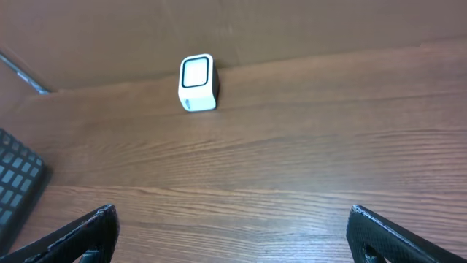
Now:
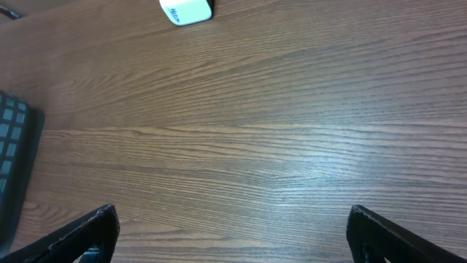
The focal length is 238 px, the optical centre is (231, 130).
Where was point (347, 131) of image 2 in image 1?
[315, 197]
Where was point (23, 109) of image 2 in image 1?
[39, 164]
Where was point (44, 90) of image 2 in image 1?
[58, 151]
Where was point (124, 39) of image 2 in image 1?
[141, 117]
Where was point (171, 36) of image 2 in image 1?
[181, 118]
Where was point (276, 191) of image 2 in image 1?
[260, 244]
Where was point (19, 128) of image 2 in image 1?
[29, 181]
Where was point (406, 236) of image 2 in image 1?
on the gripper
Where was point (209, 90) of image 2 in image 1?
[208, 161]
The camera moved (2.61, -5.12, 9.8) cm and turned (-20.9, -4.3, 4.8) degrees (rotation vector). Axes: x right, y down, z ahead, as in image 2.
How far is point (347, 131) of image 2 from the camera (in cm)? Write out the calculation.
Same point in image 1: (315, 197)
Lens distortion: small
Corrected for the turn = (315, 197) rotated by (20.9, 4.3, -4.8) degrees = (335, 101)
Disparity in y = 101 - 131 = -30 px
Pixels from centre = 101 - 130 = -29 px
Depth = (focal length * move down - pixels from centre * move ahead) / disparity = (238 * (-5.12) - (-29) * 9.8) / (-30) = (-1218.56 - (-284.2)) / (-30) = -934.36 / (-30) = 31.1 cm
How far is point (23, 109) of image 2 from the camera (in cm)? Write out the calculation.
Same point in image 1: (39, 164)
Lens distortion: small
Corrected for the turn = (39, 164) rotated by (20.9, 4.3, -4.8) degrees = (66, 91)
Disparity in x = 66 - 23 = 43 px
Pixels from centre = 66 - 231 = -165 px
Depth = (focal length * move right - pixels from centre * move ahead) / disparity = (238 * 2.61 - (-165) * 9.8) / 43 = (621.18 - (-1617)) / 43 = 2238.18 / 43 = 52.1 cm
